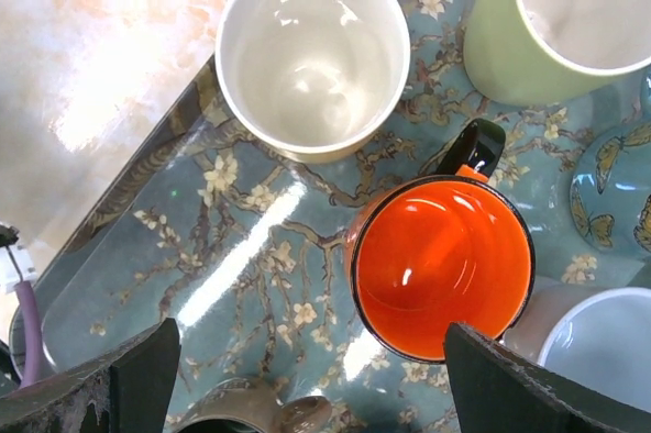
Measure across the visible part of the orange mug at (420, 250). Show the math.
Real span ~ 8.5 cm
Edges: (348, 269), (525, 224)
Span in pixels = sqrt((525 - 348)**2 + (269 - 224)**2) = 183 px
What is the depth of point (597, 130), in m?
0.30
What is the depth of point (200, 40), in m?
0.30
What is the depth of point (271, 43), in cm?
23.5
